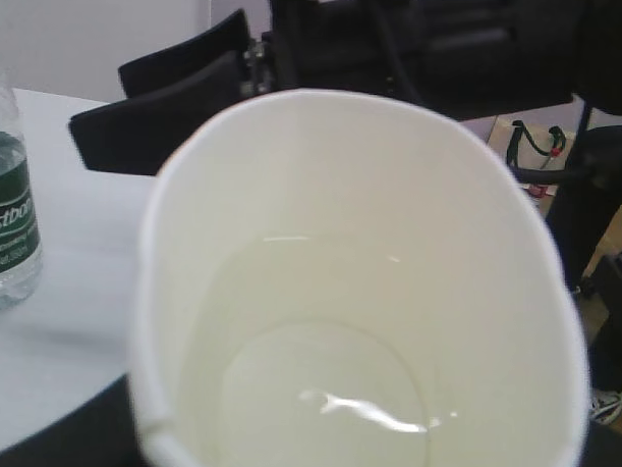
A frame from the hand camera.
Along the camera's viewing axis, the point at (494, 23) is 205 millimeters out.
Along the camera's viewing axis, the point at (20, 144) is 242 millimeters out.
Along the camera's viewing axis, the point at (118, 59) is 1092 millimeters out.
